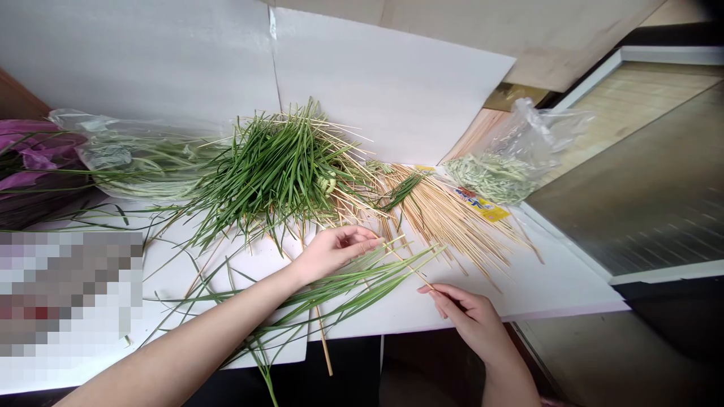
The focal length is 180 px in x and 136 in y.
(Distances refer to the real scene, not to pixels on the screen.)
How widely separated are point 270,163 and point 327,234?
0.226 m

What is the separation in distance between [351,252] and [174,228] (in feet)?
1.072

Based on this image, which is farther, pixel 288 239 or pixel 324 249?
pixel 288 239

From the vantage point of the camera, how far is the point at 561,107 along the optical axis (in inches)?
17.27

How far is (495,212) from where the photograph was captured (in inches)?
18.80

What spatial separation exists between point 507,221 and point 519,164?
7.39 inches

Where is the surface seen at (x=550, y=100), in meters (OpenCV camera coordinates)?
(0.501, -0.362, 0.462)

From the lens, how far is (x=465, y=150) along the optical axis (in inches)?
23.45

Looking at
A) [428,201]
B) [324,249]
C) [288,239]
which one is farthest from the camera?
[428,201]

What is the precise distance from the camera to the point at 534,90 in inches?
20.29

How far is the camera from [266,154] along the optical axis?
35.0cm

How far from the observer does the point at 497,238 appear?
41.1 centimetres

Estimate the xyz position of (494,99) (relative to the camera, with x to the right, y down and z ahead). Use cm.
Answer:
(35.7, -36.5, 46.1)

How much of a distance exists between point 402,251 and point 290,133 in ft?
1.307

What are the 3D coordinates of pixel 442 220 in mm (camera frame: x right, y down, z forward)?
(207, 45, 424)

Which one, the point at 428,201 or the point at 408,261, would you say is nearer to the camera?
the point at 408,261

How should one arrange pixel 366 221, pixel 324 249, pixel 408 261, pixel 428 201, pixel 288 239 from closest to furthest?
pixel 324 249 → pixel 408 261 → pixel 288 239 → pixel 366 221 → pixel 428 201

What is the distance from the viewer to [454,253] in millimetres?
362

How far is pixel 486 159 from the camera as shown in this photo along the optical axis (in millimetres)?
489

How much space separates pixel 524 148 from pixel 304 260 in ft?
1.873

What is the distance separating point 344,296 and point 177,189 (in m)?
0.415

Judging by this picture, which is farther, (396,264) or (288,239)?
(288,239)

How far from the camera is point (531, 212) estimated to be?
0.508 m
